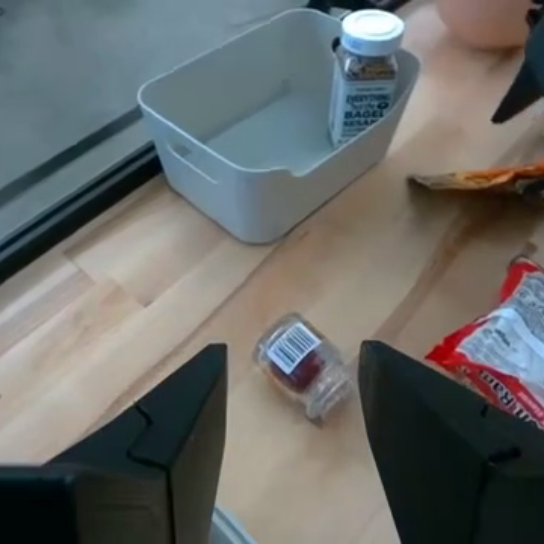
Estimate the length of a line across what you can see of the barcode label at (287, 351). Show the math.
Real size ≈ 2.7 cm
Endpoints: (276, 363), (309, 330)
Apparent size = √((309 - 276)² + (363 - 330)²) = 47 px
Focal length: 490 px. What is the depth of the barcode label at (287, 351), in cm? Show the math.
Depth = focal length · real size / apparent size = 490 · 2.7 / 47 = 28.1 cm
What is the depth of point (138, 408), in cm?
7.3
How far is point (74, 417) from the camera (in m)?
0.299
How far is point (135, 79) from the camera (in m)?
2.082
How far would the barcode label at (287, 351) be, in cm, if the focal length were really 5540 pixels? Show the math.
Depth = focal length · real size / apparent size = 5540 · 2.7 / 47 = 318.3 cm
